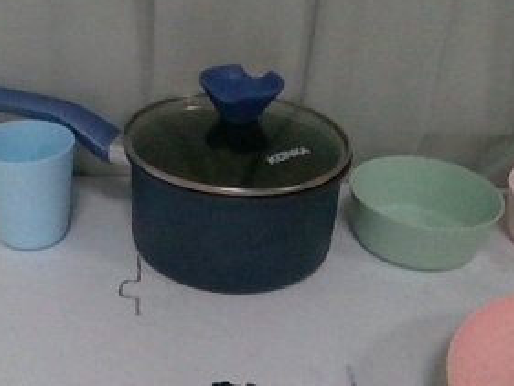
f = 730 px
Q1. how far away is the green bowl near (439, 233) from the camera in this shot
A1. 53.3cm.

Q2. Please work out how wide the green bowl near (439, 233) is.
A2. 11.6cm.

